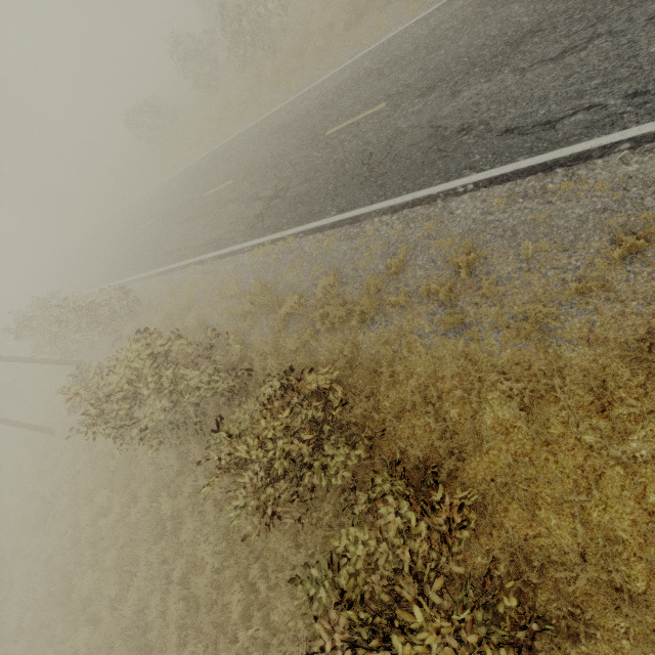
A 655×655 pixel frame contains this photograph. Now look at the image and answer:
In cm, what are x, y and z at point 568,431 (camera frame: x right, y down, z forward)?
(354, 152, 480)

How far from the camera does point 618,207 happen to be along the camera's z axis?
5301 mm

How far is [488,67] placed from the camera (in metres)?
7.71

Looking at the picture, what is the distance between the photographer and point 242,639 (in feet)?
20.6

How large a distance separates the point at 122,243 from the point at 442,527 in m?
23.8

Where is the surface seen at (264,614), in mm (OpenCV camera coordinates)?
(-1248, 5694, 6496)

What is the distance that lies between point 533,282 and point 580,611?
4.61 meters

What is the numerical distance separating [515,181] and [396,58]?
22.2ft

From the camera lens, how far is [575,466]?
462 centimetres

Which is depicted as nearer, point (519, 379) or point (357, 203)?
point (519, 379)

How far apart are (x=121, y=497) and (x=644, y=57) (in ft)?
56.1

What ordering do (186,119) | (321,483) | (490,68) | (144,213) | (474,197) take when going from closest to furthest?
1. (321,483)
2. (474,197)
3. (490,68)
4. (144,213)
5. (186,119)

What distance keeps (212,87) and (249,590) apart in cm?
2632

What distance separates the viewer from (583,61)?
6.32 m

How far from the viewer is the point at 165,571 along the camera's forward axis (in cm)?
845

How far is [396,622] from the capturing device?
3.11 meters

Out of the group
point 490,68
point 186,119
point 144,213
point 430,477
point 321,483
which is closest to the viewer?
point 321,483

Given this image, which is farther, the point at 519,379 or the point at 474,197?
the point at 474,197

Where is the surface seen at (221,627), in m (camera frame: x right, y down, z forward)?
(-2.28, 6.46, 7.04)

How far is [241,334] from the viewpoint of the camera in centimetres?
1016

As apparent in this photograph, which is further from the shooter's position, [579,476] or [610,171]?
[610,171]

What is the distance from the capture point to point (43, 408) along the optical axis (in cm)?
1802

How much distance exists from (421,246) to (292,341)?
12.4ft
